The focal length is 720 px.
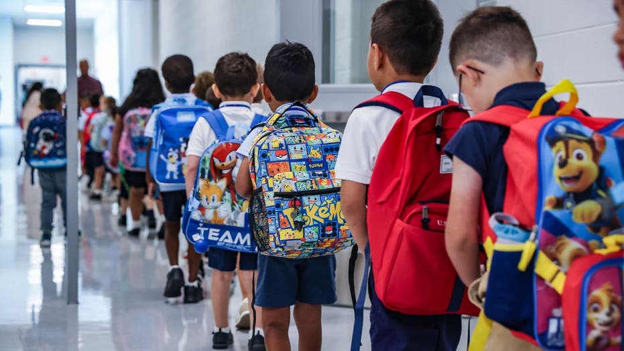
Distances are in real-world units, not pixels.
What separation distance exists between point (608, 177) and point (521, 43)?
0.37 meters

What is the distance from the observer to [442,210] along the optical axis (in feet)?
5.24

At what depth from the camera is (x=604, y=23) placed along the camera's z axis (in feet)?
9.11

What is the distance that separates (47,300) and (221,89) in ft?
6.28

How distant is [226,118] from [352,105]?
101cm

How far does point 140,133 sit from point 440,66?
2.89 metres

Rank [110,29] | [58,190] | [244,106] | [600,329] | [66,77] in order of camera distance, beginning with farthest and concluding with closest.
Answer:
1. [110,29]
2. [58,190]
3. [66,77]
4. [244,106]
5. [600,329]

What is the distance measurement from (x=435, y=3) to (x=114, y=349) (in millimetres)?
2436

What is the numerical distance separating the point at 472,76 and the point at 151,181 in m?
3.59

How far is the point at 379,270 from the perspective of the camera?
5.44 feet

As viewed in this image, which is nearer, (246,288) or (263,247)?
(263,247)

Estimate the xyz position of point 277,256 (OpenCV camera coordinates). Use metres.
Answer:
(-0.12, 0.27, 2.43)

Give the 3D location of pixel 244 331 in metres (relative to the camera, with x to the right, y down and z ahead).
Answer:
(-0.34, 0.79, 3.67)

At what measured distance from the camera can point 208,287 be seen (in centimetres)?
472

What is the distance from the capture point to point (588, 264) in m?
1.14

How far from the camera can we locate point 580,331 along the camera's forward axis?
3.71 ft

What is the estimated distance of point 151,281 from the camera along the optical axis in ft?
15.9

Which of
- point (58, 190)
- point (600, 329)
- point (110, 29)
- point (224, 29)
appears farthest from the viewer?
point (110, 29)

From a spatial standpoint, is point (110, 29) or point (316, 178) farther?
point (110, 29)

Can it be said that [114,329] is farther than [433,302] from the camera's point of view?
Yes

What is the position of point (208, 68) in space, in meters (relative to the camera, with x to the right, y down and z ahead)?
(-1.14, -1.18, 7.96)

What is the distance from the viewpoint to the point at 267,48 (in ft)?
18.5

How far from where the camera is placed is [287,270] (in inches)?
97.0
